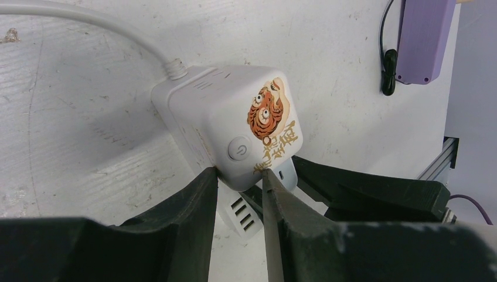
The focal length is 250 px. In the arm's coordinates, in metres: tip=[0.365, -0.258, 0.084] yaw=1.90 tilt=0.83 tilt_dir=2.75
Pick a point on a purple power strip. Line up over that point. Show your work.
Purple power strip: at (428, 14)
Going straight down, the gripper lands at: (238, 173)
Gap right in the picture ≈ 0.334 m
Gap up in the picture ≈ 0.128 m
Picture right, in the arm's axes = (cos(yaw), sin(yaw)) = (cos(1.90), sin(1.90)) = (-0.323, 0.946)
Picture up, in the arm's axes = (-sin(yaw), cos(yaw)) = (-0.946, -0.323)
Move = gap right * picture right + gap up * picture up = 0.334 * (-0.323, 0.946) + 0.128 * (-0.946, -0.323) = (-0.229, 0.275) m
Goal = tip + move = (0.365, -0.258) + (-0.229, 0.275) = (0.136, 0.017) m
Length of the move = sqrt((-0.229)^2 + 0.275^2) = 0.358 m
Lined up already (within 0.02 m)? 0.358 >= 0.02, so no
